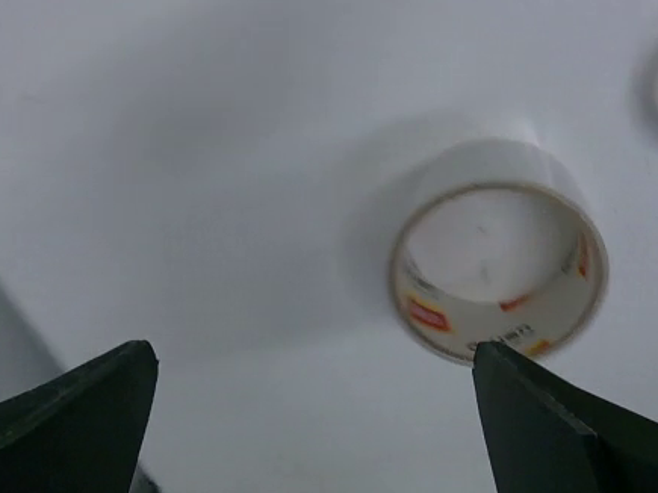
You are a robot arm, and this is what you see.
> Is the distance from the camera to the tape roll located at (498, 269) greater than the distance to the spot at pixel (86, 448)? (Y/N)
Y
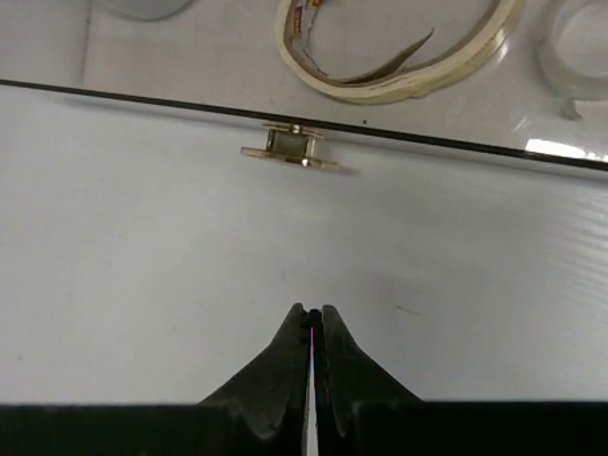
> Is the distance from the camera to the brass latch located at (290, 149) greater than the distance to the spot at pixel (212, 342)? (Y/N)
N
